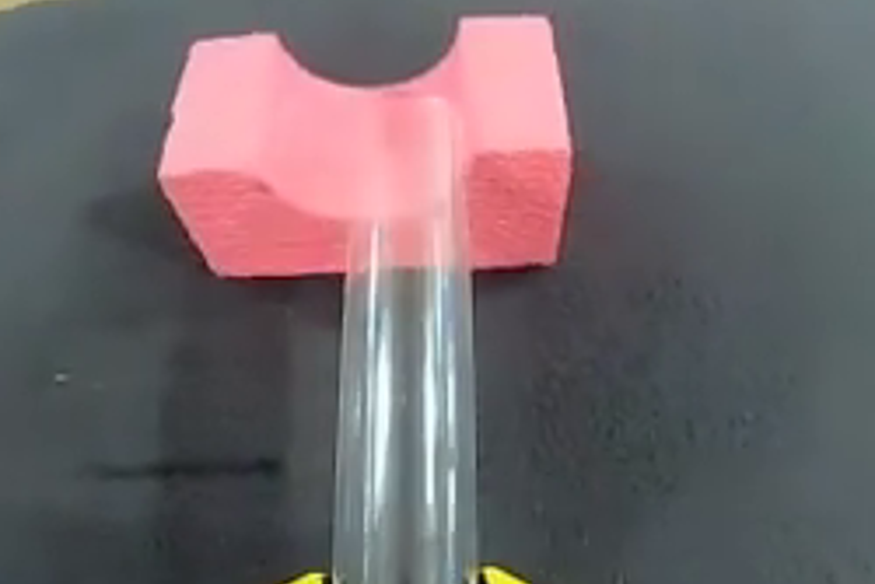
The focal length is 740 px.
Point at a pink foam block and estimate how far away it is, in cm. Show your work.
Position in the image: (271, 176)
Edge pixels: (161, 156), (567, 140)
Size in the image = √((567 - 161)² + (156 - 140)²) = 406 px
Real size ≈ 8.0 cm
Depth = focal length · real size / size in the image = 740 · 8.0 / 406 = 14.6 cm
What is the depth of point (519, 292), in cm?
16.4
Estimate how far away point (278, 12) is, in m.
0.22
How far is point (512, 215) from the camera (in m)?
0.15
